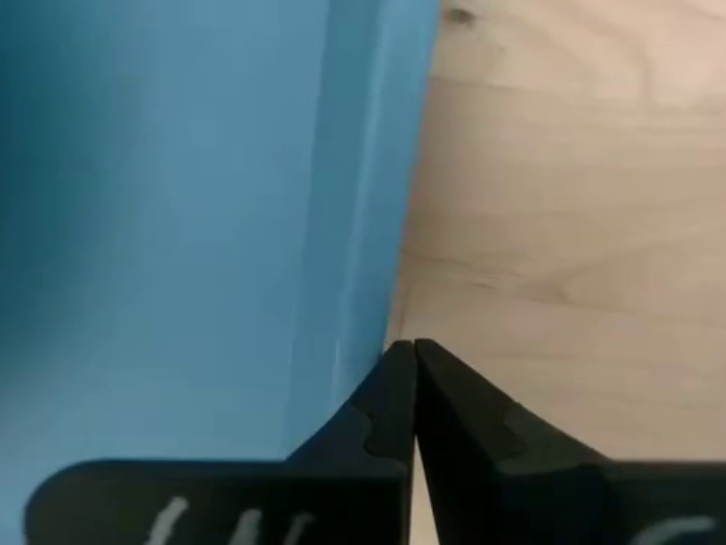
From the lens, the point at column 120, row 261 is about 13.1 centimeters away.
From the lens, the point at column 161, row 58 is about 11.4 centimeters away.
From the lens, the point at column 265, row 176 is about 12.1 centimeters away.
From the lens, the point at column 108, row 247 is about 13.0 centimeters away.
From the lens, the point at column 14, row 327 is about 13.9 centimeters away.
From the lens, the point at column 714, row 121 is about 10.2 centimeters away.
